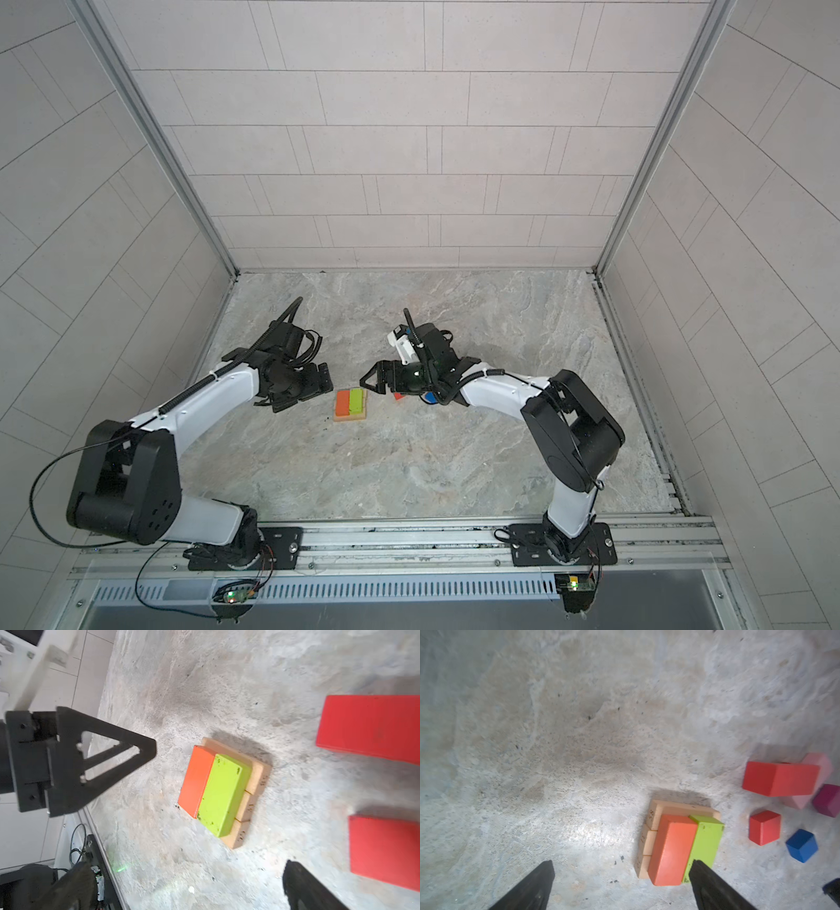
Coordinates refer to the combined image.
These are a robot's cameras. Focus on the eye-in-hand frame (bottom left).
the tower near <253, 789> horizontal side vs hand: Right
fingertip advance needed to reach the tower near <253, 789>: 0.081 meters
